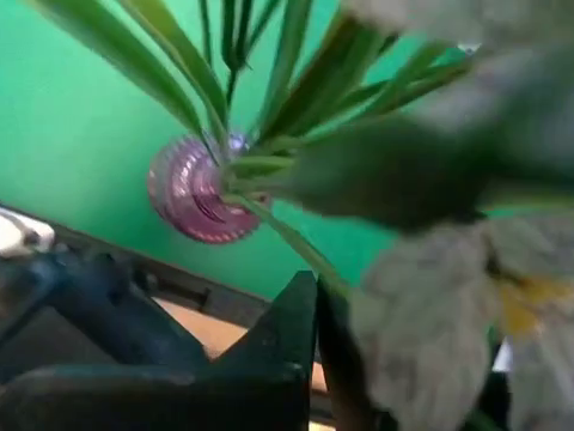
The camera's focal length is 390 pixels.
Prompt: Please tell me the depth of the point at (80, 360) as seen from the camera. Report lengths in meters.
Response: 0.108 m, roughly.

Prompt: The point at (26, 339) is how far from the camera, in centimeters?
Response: The camera is 10.2 cm from the point at (26, 339).

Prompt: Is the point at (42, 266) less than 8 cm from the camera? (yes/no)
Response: No

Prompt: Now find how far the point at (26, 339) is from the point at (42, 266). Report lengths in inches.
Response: 1.1 in or so.

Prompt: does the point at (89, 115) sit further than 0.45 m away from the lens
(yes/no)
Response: No

